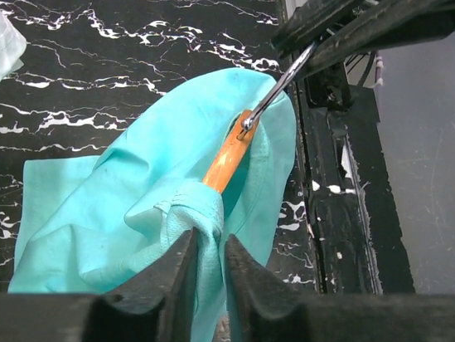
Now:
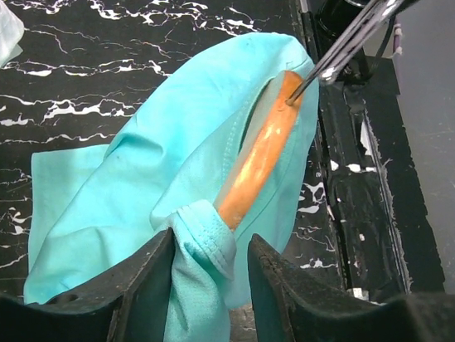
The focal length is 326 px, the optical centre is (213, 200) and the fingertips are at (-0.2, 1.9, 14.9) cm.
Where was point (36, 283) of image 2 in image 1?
[21, 285]
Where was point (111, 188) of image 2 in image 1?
[96, 199]
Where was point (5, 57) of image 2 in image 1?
[7, 70]
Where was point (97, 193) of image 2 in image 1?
[82, 203]
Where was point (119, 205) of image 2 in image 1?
[102, 216]
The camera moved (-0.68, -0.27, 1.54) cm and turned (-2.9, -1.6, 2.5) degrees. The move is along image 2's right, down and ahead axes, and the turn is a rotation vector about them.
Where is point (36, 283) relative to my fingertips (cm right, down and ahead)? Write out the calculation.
In image 1: (21, 285)
Lens distortion: small
With the camera's turn undone = (21, 285) rotated by (2.9, 1.6, -2.5) degrees = (39, 274)
Shift in y = 274 - 283 = -9 px, too small to triangulate
Depth by eye ~ 28.3 cm
Right of the camera ~ -15.5 cm
Down from the camera ~ 7.3 cm
Offset = (right, down, depth) - fingertips = (-15.5, 7.3, 28.3) - (-0.2, 1.9, 14.9) = (-15.3, 5.4, 13.4) cm
Would the fingertips close on that exact spot? no
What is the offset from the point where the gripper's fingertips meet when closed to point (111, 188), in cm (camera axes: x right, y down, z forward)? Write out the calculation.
In image 1: (96, 199)
Lens distortion: small
With the camera's turn undone = (96, 199) rotated by (2.9, 1.6, -2.5) degrees = (106, 187)
Shift in x = 106 - 111 = -5 px, too small to triangulate
Depth by eye ~ 30.8 cm
Right of the camera = (x - centre x) * depth / focal length = (111 - 213) * 30.8 / 326 = -9.6 cm
Down from the camera = (y - centre y) * depth / focal length = (188 - 200) * 30.8 / 326 = -1.1 cm
Offset = (right, down, depth) - fingertips = (-9.6, -1.1, 30.8) - (-0.2, 1.9, 14.9) = (-9.4, -3.0, 15.9) cm
Would the fingertips close on that exact spot? no
